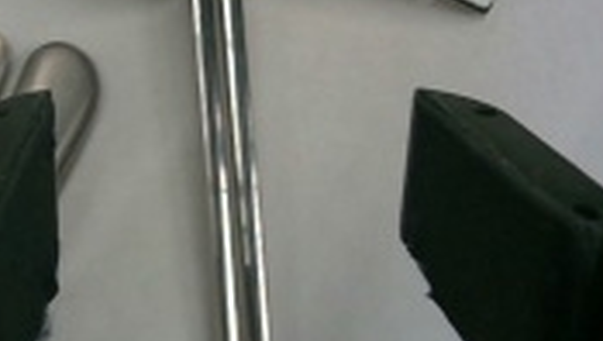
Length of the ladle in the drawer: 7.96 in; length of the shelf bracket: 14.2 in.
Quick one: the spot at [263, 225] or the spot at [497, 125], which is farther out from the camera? The spot at [263, 225], it's more distant.
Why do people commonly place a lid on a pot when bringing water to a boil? A lid traps heat and steam, so the water boils sooner.
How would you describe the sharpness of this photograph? The photograph is somewhat soft and blurry, with little fine detail.
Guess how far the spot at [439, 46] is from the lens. Estimated at 20.5 centimetres.
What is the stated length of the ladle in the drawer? 7.96 in
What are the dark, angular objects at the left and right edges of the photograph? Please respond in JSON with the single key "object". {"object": "gripper jaws"}
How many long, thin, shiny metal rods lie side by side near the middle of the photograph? Two rods
